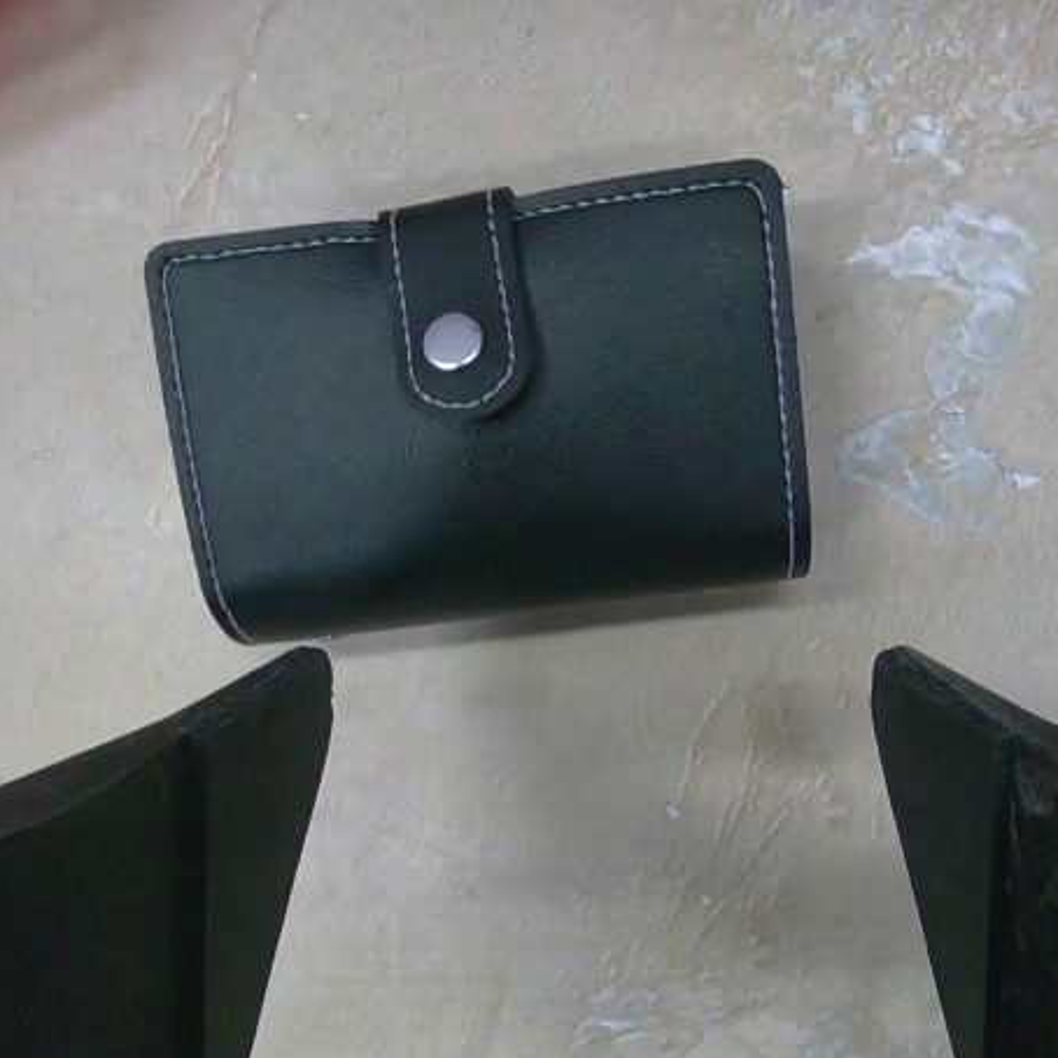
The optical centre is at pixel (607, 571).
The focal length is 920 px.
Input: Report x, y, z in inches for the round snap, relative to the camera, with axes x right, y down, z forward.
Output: (-0.9, -1.4, 5.6)
